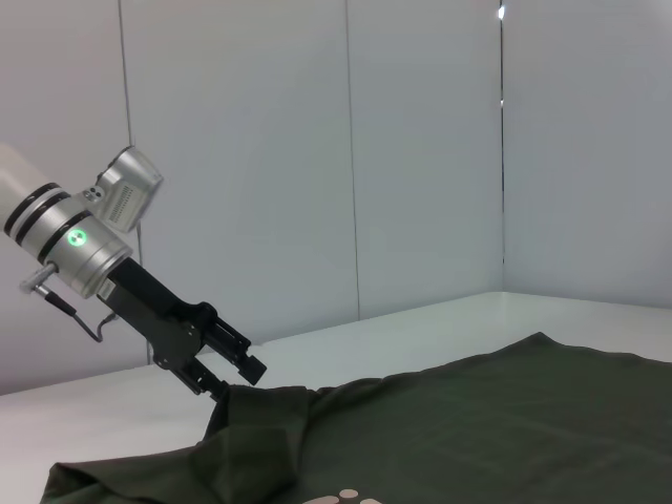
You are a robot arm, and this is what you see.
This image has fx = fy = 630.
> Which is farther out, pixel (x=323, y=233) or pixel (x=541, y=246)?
Pixel (x=541, y=246)
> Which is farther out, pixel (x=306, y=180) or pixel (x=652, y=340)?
Pixel (x=306, y=180)
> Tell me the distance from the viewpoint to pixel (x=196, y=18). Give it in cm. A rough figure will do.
Approximately 93cm
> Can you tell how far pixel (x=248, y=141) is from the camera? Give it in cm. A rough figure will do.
Approximately 99cm
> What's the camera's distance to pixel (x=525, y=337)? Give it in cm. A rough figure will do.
Approximately 87cm
